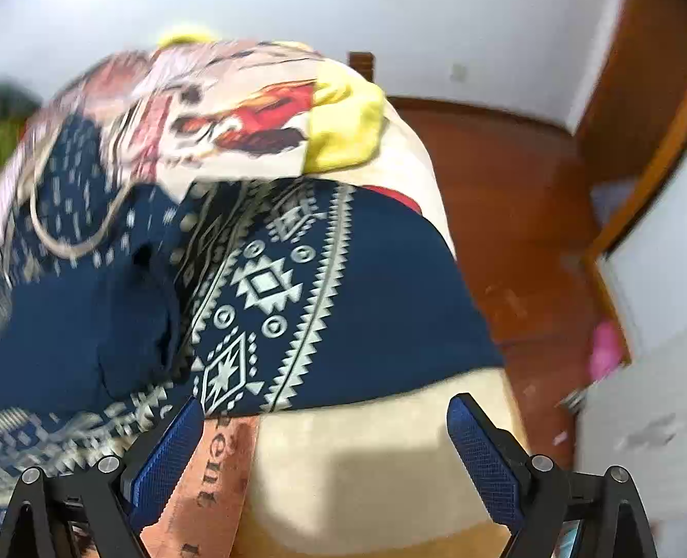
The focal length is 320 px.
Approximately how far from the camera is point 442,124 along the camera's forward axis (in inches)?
52.55

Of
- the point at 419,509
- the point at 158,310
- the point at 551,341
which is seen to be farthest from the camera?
the point at 551,341

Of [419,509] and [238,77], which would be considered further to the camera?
[238,77]

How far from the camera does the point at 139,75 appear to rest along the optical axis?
45.1cm

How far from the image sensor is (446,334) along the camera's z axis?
0.612 feet

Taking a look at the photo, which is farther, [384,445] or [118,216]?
[118,216]

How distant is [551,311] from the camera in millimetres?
831

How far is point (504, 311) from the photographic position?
32.84 inches

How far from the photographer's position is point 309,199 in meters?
0.207

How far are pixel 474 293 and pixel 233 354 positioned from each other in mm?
833

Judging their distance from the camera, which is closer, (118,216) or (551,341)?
(118,216)

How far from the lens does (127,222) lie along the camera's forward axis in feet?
0.704

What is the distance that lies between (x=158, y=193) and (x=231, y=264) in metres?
0.106

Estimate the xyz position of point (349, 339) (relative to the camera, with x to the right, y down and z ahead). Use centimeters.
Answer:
(0.3, 3.2, 16.5)

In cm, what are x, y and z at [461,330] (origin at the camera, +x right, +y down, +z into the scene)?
(7.7, 3.2, 19.4)

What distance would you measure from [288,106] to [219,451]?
1.132 feet

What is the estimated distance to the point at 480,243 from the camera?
95.9cm

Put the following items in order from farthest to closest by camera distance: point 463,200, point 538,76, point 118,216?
point 538,76
point 463,200
point 118,216

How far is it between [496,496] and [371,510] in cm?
8.0

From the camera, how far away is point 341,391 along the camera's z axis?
0.150 metres

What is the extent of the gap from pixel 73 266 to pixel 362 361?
0.266m

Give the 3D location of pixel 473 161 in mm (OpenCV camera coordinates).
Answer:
(551, -504, 1196)

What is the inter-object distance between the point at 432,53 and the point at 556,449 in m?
1.607
